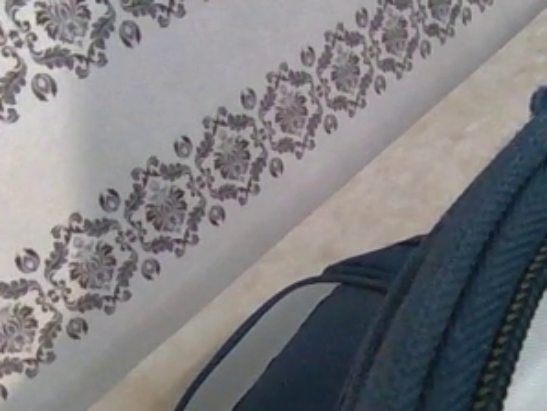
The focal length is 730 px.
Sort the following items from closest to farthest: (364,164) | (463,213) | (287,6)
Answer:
(463,213) < (287,6) < (364,164)

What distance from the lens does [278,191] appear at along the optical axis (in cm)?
53.8

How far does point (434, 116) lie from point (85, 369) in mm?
339

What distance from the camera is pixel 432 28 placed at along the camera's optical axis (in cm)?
61.0

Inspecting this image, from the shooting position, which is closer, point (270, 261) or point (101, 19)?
point (101, 19)

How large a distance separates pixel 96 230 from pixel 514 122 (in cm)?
32.4

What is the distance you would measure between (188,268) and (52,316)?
97mm

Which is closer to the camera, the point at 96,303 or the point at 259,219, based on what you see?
the point at 96,303

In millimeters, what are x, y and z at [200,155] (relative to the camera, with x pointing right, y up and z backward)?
(-46, 32, -489)

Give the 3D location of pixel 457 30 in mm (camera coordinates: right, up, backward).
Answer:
(161, 151, -633)

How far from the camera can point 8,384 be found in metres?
0.433

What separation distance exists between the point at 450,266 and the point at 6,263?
38.2 centimetres

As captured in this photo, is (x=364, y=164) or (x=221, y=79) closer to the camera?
(x=221, y=79)

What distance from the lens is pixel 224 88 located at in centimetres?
48.9

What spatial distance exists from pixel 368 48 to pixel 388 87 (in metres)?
0.040

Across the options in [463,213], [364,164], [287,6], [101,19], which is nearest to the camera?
[463,213]

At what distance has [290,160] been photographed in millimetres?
540

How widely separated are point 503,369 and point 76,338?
420mm

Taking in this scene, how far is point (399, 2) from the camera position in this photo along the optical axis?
0.576m

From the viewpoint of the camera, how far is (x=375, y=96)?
58.3 cm

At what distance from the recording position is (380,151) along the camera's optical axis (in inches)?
23.66

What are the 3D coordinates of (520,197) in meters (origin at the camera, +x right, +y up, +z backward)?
(0.028, 0.001, -0.079)

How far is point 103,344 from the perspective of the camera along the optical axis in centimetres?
47.0
